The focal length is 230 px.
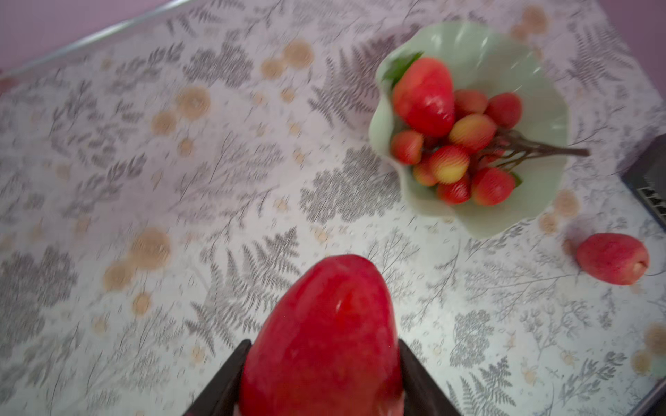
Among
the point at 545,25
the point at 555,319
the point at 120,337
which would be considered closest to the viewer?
the point at 120,337

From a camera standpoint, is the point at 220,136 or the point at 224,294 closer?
the point at 224,294

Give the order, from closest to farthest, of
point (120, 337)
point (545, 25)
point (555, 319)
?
1. point (120, 337)
2. point (555, 319)
3. point (545, 25)

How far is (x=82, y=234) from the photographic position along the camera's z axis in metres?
0.260

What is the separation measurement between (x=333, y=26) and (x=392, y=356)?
1.237ft

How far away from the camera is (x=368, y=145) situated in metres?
0.304

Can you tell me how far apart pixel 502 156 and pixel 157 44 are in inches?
16.81

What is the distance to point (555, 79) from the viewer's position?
34.3 centimetres

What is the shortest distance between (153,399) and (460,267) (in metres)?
0.379

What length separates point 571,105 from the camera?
34.0cm

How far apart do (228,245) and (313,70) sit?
0.237m

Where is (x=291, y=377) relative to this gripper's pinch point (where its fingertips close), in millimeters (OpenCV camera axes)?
(-9, -7, -25)

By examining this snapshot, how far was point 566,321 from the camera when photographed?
300 mm

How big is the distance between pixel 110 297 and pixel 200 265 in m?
0.098

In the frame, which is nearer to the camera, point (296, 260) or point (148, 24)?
point (296, 260)

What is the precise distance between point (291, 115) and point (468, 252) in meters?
0.281

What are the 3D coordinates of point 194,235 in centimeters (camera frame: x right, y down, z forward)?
(-15.0, 2.0, 27.1)

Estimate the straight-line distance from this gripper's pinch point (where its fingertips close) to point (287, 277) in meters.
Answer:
0.186

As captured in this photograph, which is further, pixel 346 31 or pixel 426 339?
pixel 346 31

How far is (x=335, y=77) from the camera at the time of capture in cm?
31.1

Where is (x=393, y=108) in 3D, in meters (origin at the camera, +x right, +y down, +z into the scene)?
(0.080, -0.116, 0.267)

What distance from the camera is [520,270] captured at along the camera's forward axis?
0.993 feet

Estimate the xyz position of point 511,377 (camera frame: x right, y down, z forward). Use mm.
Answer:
(231, 184, 285)

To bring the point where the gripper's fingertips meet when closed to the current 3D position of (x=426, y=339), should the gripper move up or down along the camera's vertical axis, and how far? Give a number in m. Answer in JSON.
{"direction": "down", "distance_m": 0.088}

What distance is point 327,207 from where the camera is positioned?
289mm

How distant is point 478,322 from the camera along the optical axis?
28.9cm

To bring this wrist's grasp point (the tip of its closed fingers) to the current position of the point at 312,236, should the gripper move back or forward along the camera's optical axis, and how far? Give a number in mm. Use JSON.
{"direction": "forward", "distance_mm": 189}
